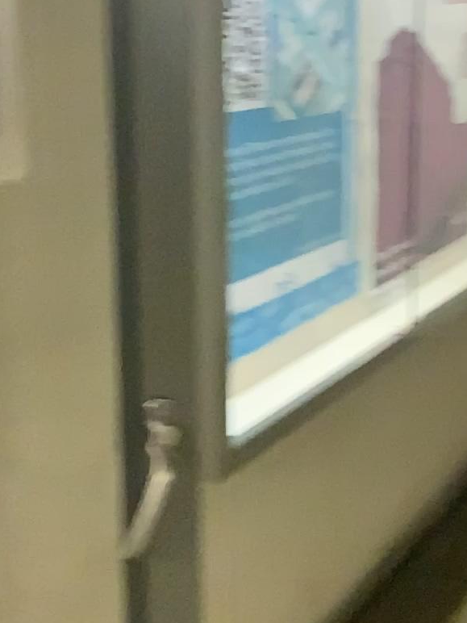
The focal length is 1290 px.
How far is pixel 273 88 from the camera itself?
243 cm

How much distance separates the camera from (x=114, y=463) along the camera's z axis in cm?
155

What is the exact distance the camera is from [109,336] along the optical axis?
159cm

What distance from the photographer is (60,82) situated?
1353 millimetres

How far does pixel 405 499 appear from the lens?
350cm

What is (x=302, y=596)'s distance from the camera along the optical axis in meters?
2.92

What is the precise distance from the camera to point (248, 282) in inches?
94.5

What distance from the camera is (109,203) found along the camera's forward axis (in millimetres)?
1393
